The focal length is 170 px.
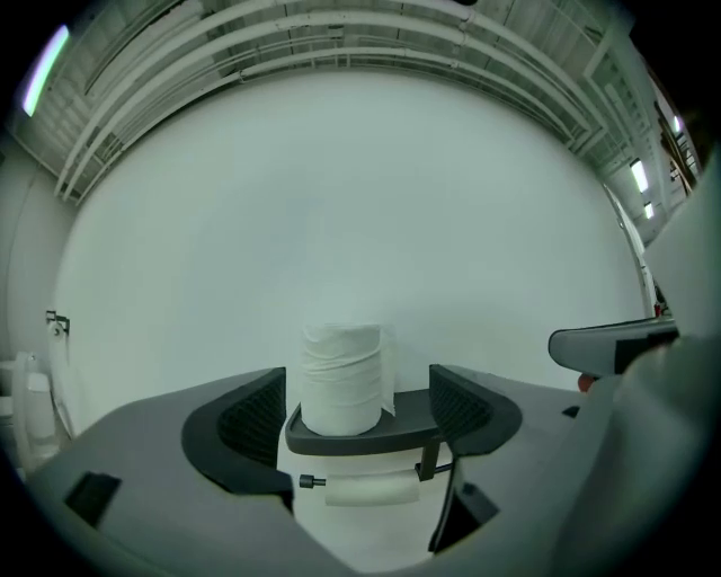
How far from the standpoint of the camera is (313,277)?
0.852 ft

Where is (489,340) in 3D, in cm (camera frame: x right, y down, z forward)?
(22.0, 9.2, 24.4)

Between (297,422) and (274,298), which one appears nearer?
(297,422)

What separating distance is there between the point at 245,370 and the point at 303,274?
18.0 centimetres

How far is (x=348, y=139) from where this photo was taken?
14.00 inches

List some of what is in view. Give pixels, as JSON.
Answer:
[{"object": "roll", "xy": [341, 371]}]

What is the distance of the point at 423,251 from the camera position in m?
0.28

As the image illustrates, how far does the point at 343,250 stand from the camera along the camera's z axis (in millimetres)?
272

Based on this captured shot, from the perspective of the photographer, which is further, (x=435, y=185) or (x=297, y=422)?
(x=435, y=185)

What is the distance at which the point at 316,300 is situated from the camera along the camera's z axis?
0.25m

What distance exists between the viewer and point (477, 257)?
28.2 cm

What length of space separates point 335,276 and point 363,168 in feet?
0.83

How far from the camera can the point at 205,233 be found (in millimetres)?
275

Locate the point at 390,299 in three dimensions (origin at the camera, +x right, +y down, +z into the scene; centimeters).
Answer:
(4.5, 1.9, 25.5)

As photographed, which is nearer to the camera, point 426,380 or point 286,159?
point 426,380

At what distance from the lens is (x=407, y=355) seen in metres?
0.23

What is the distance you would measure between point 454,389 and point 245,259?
330 mm

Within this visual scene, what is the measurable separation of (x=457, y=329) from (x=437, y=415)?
20.8cm
